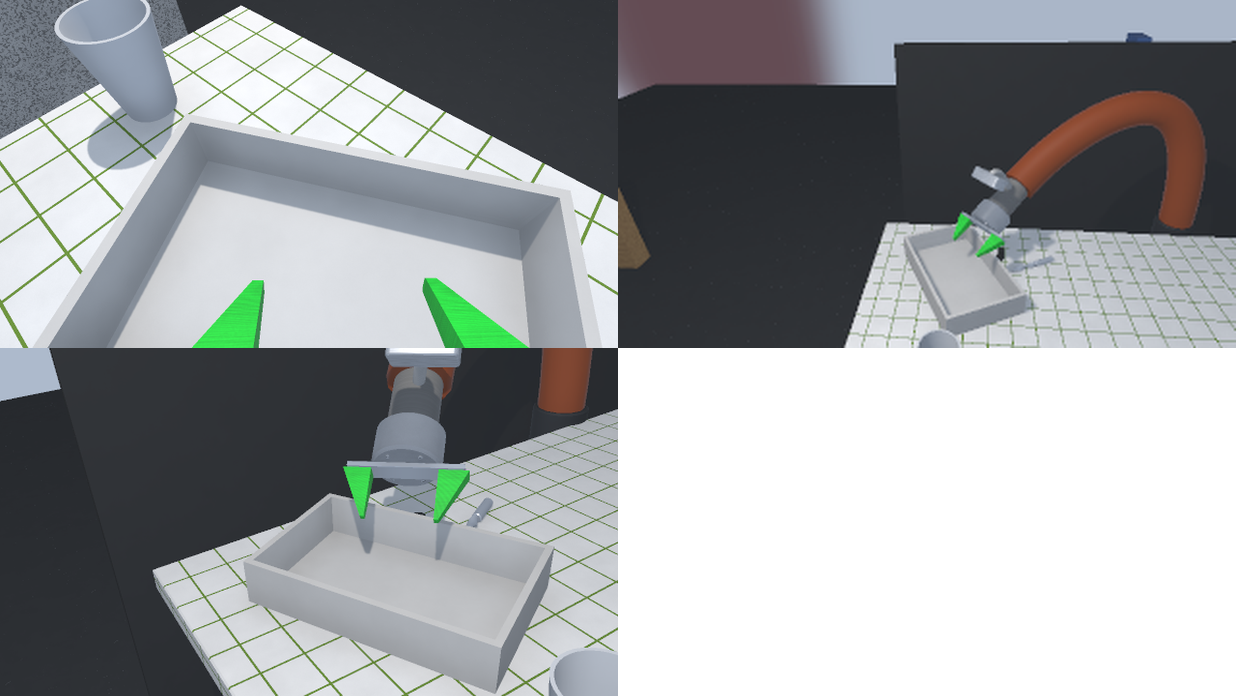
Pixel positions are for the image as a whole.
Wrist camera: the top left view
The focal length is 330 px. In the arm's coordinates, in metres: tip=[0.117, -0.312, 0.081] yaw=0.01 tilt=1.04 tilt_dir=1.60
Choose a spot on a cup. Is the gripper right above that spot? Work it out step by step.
Cup: pixel (123, 56)
Where the gripper would land if lowered straight down: (335, 318)
Error right in the picture ~ -0.150 m
Error up in the picture ~ 0.173 m
Picture right, in the arm's axes = (cos(yaw), sin(yaw)) = (cos(0.01), sin(0.01)) = (1.000, 0.010)
Picture up, in the arm's axes = (-sin(yaw), cos(yaw)) = (-0.010, 1.000)
Move = error right * picture right + error up * picture up = -0.150 * (1.000, 0.010) + 0.173 * (-0.010, 1.000) = (-0.152, 0.171) m
Goal = tip + move = (0.117, -0.312) + (-0.152, 0.171) = (-0.035, -0.141) m
Length of the move = sqrt((-0.152)**2 + 0.171**2) = 0.229 m
Lined up (within 0.02 m)? 0.229 >= 0.02, so no
